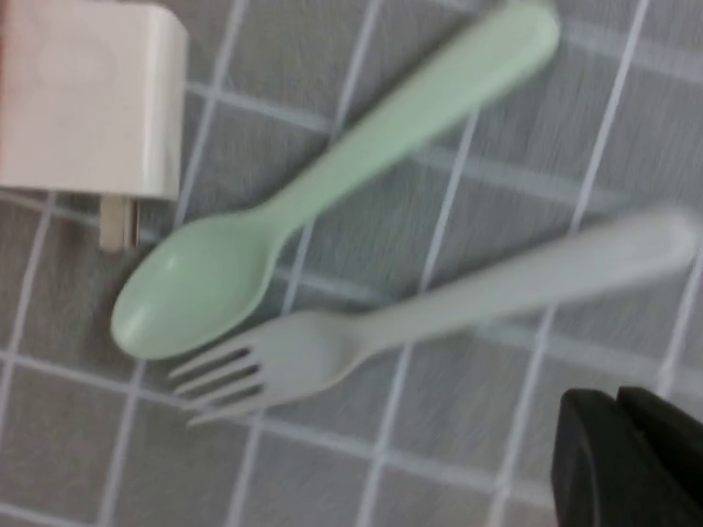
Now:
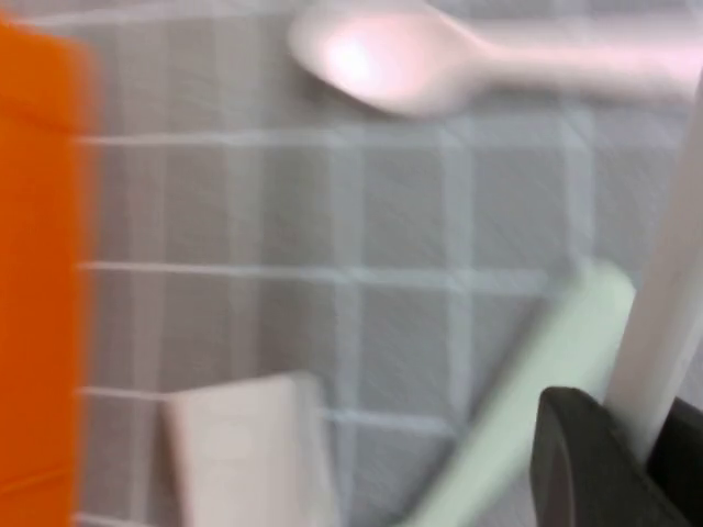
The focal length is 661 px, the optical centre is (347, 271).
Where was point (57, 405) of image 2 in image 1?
out of view
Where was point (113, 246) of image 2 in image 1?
out of view
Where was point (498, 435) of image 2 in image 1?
[377, 139]
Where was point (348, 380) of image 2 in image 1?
[217, 55]
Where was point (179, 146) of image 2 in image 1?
out of view
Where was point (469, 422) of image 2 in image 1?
[349, 121]
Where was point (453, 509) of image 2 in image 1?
[315, 213]
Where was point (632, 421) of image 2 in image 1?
on the gripper
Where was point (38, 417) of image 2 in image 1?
out of view
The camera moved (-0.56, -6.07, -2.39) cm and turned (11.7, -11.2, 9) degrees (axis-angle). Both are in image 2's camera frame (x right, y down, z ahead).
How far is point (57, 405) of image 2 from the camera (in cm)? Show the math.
Match in image 1: out of view, so can't triangulate
Depth by eye ≈ 26.0 cm
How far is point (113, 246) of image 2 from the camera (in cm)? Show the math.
Match in image 1: out of view, so can't triangulate
Depth by eye ≈ 27.8 cm
